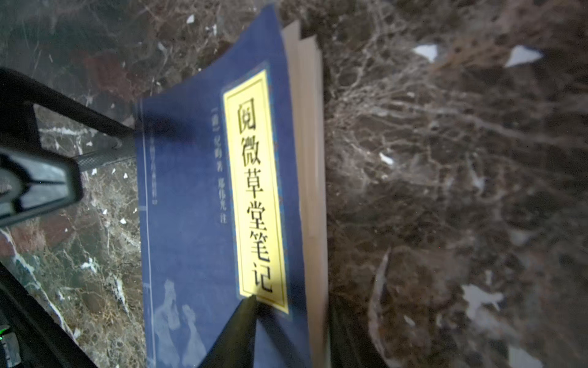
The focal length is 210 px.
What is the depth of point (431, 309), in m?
0.081
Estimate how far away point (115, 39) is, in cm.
15.9
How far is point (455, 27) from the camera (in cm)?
7.6
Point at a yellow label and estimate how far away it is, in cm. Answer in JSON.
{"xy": [254, 191], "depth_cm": 9.2}
